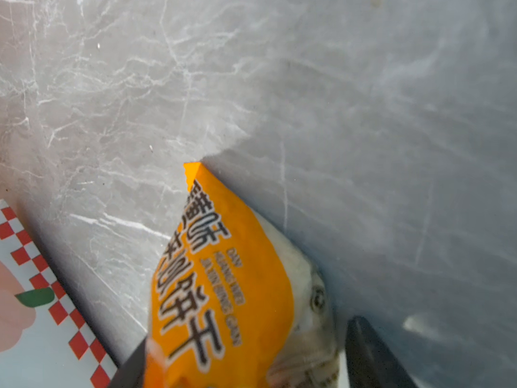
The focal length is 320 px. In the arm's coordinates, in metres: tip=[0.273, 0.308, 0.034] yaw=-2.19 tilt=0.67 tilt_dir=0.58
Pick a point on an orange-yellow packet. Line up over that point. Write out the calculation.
Orange-yellow packet: pixel (228, 285)
Going straight down, the gripper lands at: (290, 296)
Error right in the picture: about 0.000 m
Error up in the picture: about 0.022 m
Picture right, in the arm's axes = (cos(yaw), sin(yaw)) = (cos(-2.19), sin(-2.19)) = (-0.580, -0.814)
Picture up, in the arm's axes = (-sin(yaw), cos(yaw)) = (0.814, -0.580)
Move = error right * picture right + error up * picture up = 0.000 * (-0.580, -0.814) + 0.022 * (0.814, -0.580) = (0.018, -0.013) m
Target = tip + move = (0.273, 0.308) + (0.018, -0.013) = (0.291, 0.295) m
Distance to move = sqrt(0.018^2 + (-0.013)^2) = 0.022 m
Lined up to begin with (within 0.02 m)? 0.022 >= 0.02, so no
